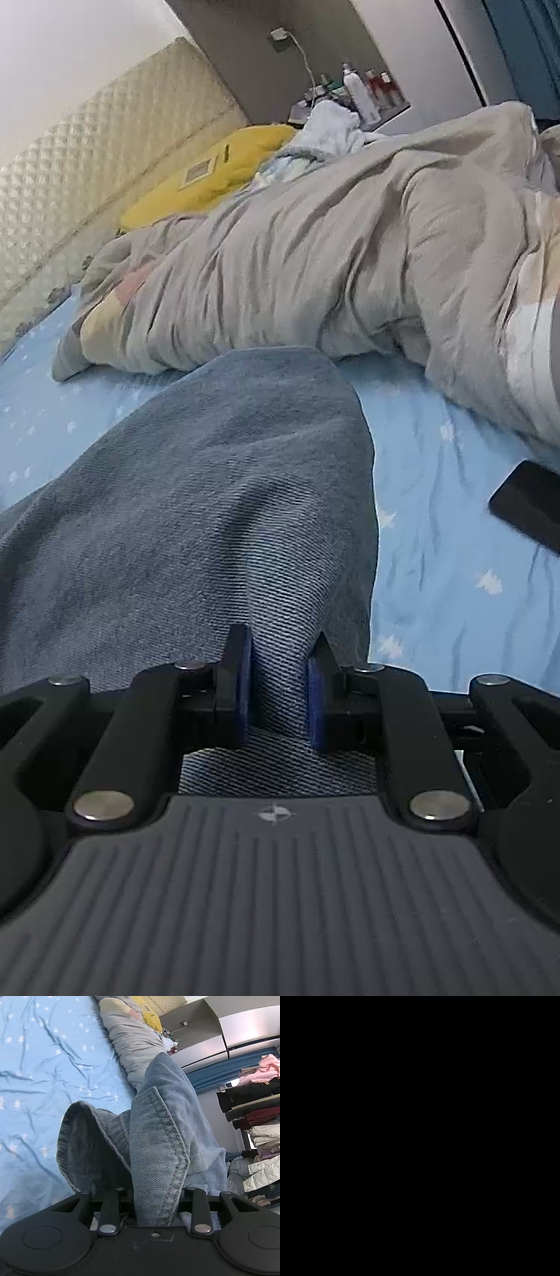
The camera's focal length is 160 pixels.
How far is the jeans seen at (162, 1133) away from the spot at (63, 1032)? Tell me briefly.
Somewhere around 66cm.
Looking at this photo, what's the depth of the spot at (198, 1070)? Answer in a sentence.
The spot at (198, 1070) sits about 229cm away.
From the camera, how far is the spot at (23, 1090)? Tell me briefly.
Looks like 34cm.
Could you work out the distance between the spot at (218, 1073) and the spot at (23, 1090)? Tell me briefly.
Best guess: 249cm.
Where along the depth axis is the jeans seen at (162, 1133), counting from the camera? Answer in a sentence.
The depth is 10cm.
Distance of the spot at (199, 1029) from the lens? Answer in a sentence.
It's 167cm away.
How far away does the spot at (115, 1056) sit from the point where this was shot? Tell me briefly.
Close to 74cm.
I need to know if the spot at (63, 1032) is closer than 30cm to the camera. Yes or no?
No
